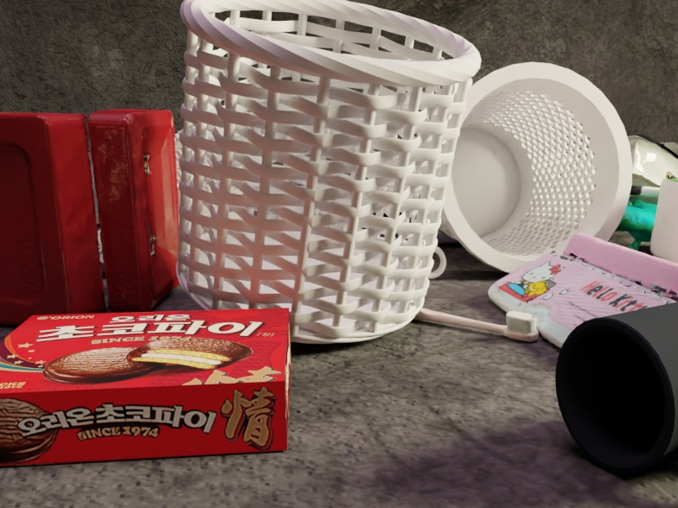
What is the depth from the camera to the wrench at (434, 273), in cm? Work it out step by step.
Opposite edges: (252, 209), (439, 277)
Physical size across the line of sight ≈ 18.1 cm
Size in the image = √((439 - 252)² + (277 - 209)²) = 199 px
Focal length ≈ 790 px
Depth = focal length · physical size / size in the image = 790 · 18.1 / 199 = 71.9 cm
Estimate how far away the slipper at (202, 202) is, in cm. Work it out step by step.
Opposite edges: (96, 196), (284, 196)
Physical size across the line of sight ≈ 19.4 cm
Size in the image = 284 - 96 = 188 px
Depth = focal length · physical size / size in the image = 790 · 19.4 / 188 = 81.5 cm
